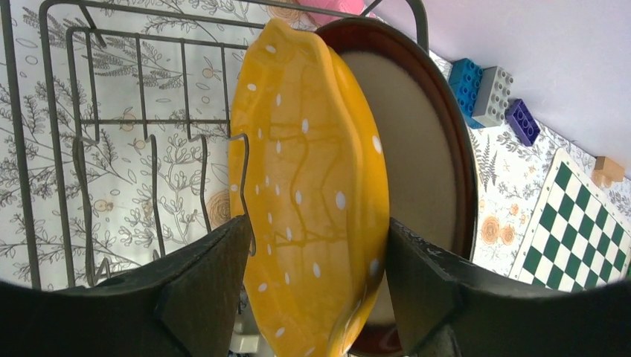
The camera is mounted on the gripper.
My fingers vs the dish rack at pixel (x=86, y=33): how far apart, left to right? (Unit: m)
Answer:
left by 0.168
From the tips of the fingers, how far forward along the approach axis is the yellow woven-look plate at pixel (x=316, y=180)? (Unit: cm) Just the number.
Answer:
1.5
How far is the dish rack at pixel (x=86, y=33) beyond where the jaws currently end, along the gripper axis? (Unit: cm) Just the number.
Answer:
15.2
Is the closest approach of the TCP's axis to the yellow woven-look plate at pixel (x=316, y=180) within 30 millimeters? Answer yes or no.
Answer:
yes
